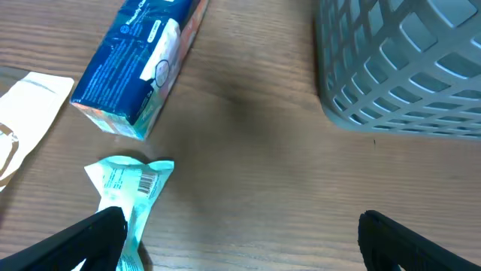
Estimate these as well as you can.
**Question:** For alignment with the packet near x=35, y=91, is a left correction of the hand required?
(a) No (b) Yes
**Answer:** b

**Question:** Advance the TCP 9 cm along its approach direction: would it remain short of the packet near x=35, y=91?
(a) No (b) Yes
**Answer:** b

